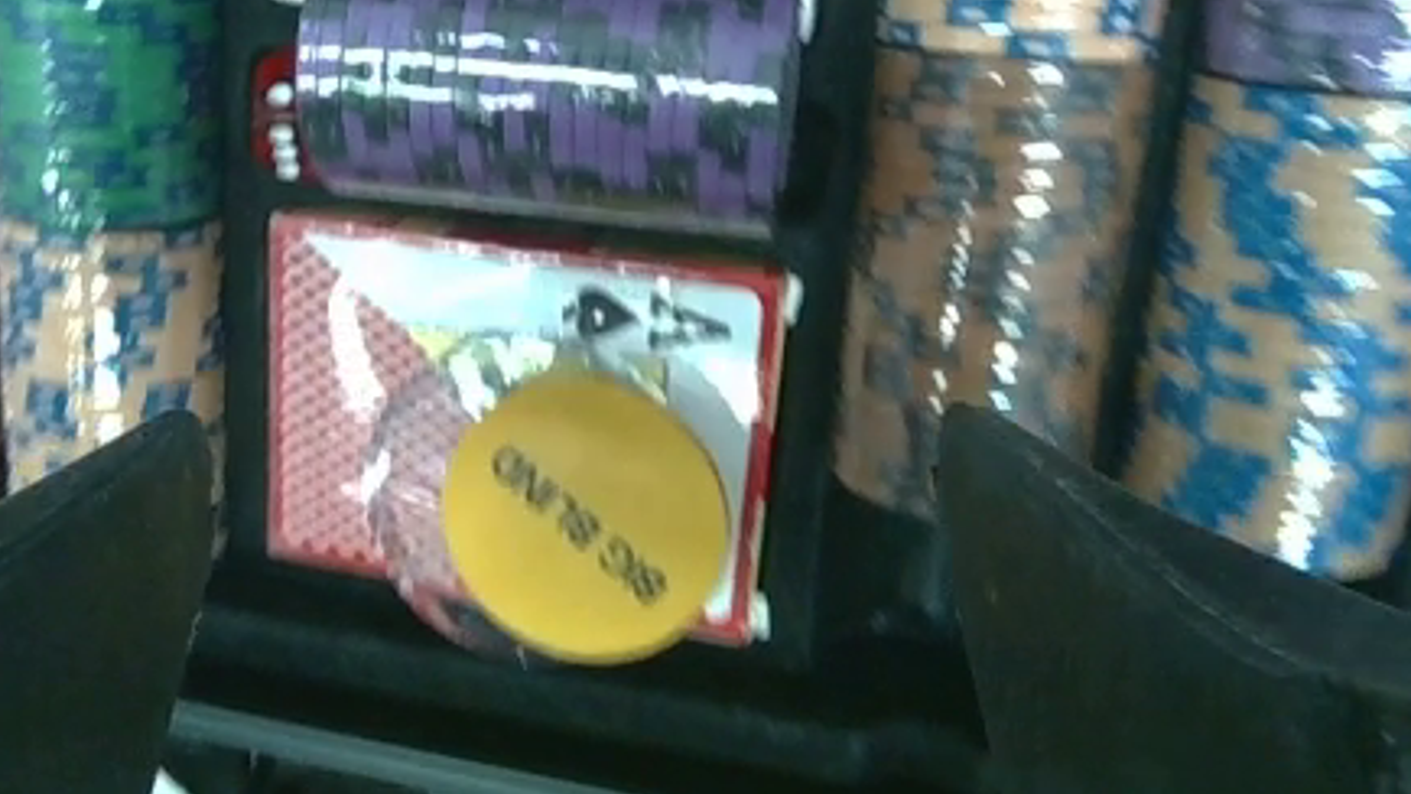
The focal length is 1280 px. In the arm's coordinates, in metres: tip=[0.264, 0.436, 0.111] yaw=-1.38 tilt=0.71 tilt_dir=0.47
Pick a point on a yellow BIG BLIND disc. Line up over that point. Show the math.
Yellow BIG BLIND disc: at (583, 496)
Where the gripper would land: (680, 322)
Offset right in the image ~ -0.013 m
Offset up in the image ~ -0.026 m
Image right, in the arm's axes = (cos(yaw), sin(yaw)) = (cos(-1.38), sin(-1.38)) = (0.190, -0.982)
Image up, in the arm's axes = (-sin(yaw), cos(yaw)) = (0.982, 0.190)
Move = offset right * image right + offset up * image up = -0.013 * (0.190, -0.982) + (-0.026) * (0.982, 0.190) = (-0.028, 0.008) m
New position = tip + move = (0.264, 0.436) + (-0.028, 0.008) = (0.236, 0.444) m
Distance to move = sqrt((-0.028)**2 + 0.008**2) = 0.029 m
Lined up before moving (within 0.02 m)? 0.029 >= 0.02, so no
